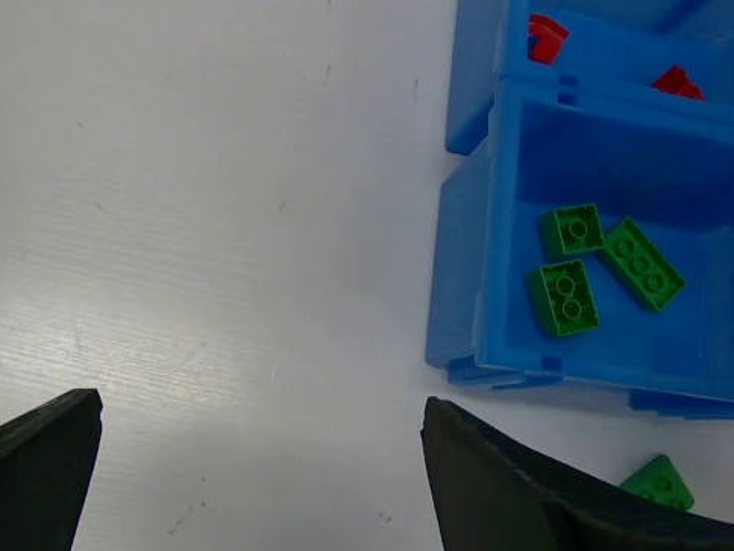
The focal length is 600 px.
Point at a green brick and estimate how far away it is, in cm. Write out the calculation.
Position in the image: (631, 255)
Edges: (611, 233), (670, 300)
Span in the image = √((670 - 611)² + (300 - 233)²) = 89 px
Real span ≈ 6.4 cm
Depth = focal length × real span / span in the image = 600 × 6.4 / 89 = 43.1 cm
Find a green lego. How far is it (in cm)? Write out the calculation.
Position in the image: (570, 228)
Edges: (542, 237), (599, 224)
Span in the image = √((599 - 542)² + (237 - 224)²) = 58 px
Real span ≈ 3.9 cm
Depth = focal length × real span / span in the image = 600 × 3.9 / 58 = 40.3 cm
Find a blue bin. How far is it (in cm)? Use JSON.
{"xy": [687, 176], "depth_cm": 36.0}
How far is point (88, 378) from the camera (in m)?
0.364
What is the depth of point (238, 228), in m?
0.389
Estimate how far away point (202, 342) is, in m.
0.376
